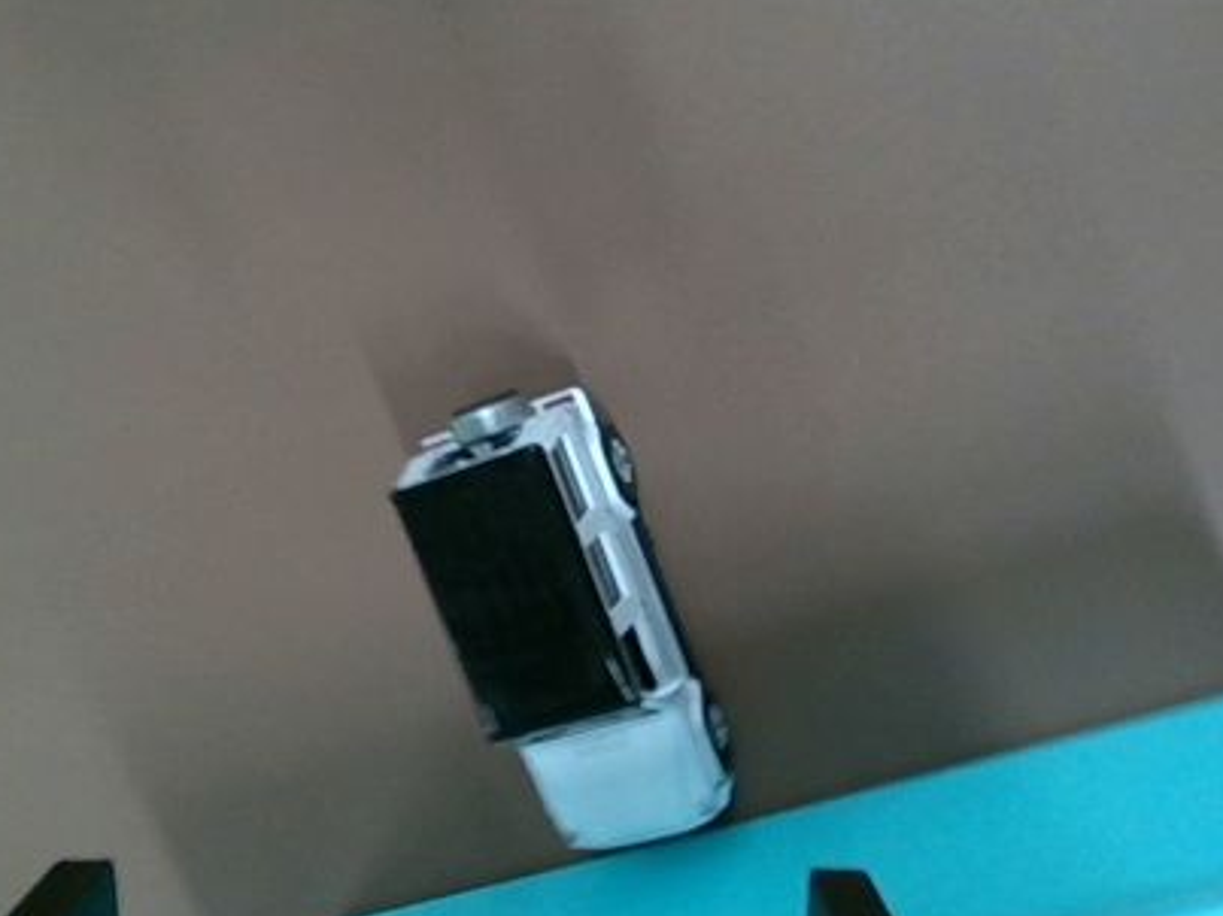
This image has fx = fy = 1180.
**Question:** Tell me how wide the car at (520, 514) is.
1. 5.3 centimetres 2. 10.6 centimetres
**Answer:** 1. 5.3 centimetres

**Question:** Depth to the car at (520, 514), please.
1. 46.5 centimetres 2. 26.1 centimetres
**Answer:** 2. 26.1 centimetres

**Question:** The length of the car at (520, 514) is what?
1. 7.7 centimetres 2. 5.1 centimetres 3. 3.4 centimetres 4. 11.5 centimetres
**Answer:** 4. 11.5 centimetres

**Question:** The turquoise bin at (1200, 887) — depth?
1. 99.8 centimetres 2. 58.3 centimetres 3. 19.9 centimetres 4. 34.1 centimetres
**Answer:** 3. 19.9 centimetres

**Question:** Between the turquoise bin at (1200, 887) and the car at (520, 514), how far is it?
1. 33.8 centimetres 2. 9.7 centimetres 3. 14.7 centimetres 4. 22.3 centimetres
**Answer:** 3. 14.7 centimetres

